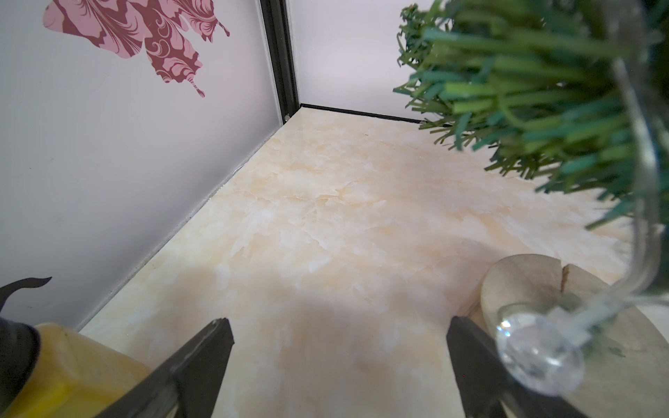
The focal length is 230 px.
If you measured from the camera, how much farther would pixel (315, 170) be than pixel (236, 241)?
3.0 inches
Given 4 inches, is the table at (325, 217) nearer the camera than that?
no
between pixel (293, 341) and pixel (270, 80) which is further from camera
pixel (270, 80)
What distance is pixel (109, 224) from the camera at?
9.6 inches
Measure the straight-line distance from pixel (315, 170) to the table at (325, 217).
3.2 inches
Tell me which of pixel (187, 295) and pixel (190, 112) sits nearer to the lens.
pixel (187, 295)
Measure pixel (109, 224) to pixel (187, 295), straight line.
5.2 inches
